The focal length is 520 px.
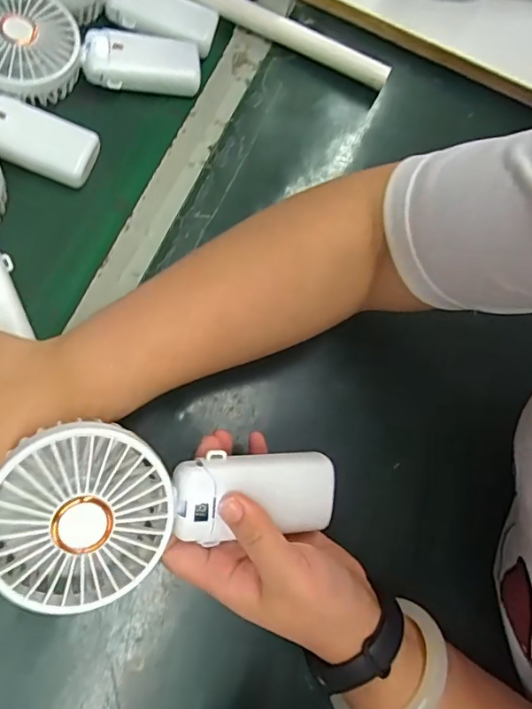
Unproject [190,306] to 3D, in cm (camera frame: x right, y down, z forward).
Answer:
(-4.2, -2.7, 28.6)

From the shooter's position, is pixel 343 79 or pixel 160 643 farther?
pixel 343 79

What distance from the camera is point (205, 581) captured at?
0.280 metres

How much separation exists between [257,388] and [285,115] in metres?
0.244

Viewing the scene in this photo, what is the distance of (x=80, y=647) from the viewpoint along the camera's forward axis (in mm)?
314

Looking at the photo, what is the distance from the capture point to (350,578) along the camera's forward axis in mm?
294

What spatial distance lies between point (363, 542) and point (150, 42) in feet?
1.401

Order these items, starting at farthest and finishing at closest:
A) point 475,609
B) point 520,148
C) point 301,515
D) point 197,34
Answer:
point 197,34
point 475,609
point 301,515
point 520,148

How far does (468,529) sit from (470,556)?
1.7cm

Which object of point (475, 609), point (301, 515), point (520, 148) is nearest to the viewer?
point (520, 148)

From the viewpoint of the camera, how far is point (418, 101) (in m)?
0.483

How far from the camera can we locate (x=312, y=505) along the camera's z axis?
0.999ft

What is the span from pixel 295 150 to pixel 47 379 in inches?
11.72

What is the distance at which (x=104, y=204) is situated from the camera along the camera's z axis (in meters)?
0.416

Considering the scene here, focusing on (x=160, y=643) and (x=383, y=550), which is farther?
(x=383, y=550)

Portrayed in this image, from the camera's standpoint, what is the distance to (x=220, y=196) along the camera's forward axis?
41.6 centimetres

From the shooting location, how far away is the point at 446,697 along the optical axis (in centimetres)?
29.2

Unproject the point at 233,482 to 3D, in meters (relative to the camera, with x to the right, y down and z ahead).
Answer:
(-0.018, 0.069, 0.282)

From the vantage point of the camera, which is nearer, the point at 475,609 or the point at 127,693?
the point at 127,693

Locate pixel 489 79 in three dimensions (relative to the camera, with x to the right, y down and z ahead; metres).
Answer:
(0.215, -0.265, 0.502)

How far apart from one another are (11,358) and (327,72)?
38.1 cm

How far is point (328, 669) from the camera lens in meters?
0.286
